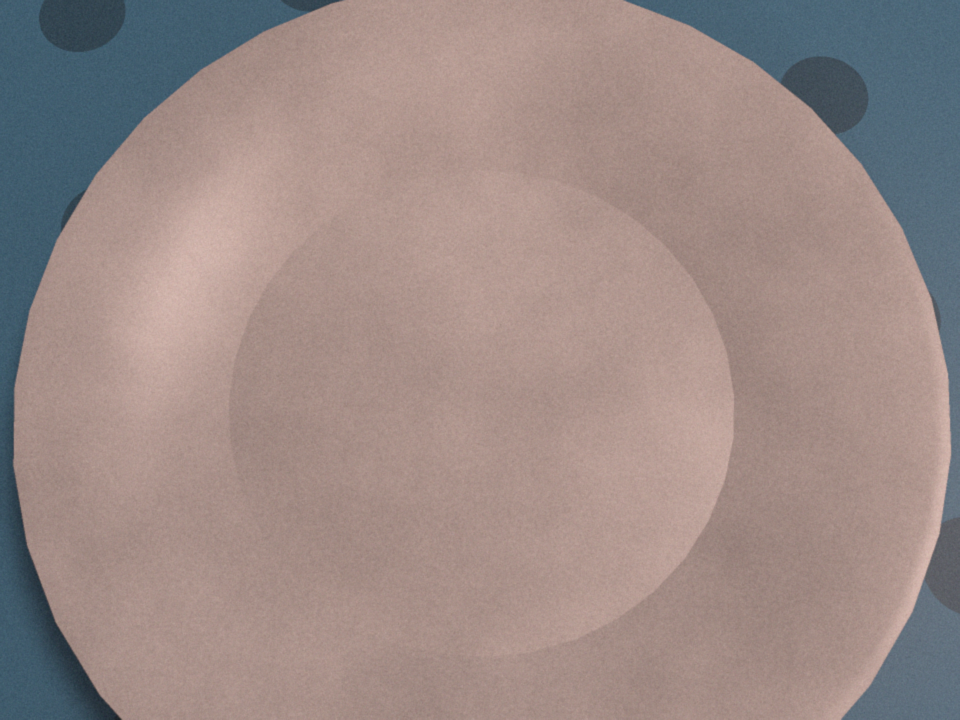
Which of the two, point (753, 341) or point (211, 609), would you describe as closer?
point (211, 609)

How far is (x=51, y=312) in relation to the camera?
0.256 meters

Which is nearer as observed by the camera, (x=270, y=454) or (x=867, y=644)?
(x=867, y=644)

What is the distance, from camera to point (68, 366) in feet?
0.835

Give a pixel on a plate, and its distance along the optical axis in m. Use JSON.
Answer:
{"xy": [482, 384], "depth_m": 0.264}

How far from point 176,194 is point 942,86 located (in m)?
0.170

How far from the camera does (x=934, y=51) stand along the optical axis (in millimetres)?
292

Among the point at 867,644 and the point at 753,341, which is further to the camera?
the point at 753,341

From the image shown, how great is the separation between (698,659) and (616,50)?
128mm

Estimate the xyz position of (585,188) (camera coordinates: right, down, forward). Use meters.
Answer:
(0.023, -0.037, 0.277)

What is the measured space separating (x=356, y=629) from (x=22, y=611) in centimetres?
6.7

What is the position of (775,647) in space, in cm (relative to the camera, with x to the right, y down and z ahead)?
(5.5, 5.3, 23.9)

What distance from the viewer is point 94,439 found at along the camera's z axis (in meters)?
0.251

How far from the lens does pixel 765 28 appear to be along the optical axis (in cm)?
29.4

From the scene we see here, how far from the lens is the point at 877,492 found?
9.69 inches

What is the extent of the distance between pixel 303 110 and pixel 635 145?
7.1 centimetres

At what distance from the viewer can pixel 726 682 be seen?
0.778ft

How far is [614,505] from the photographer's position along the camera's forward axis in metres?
0.256
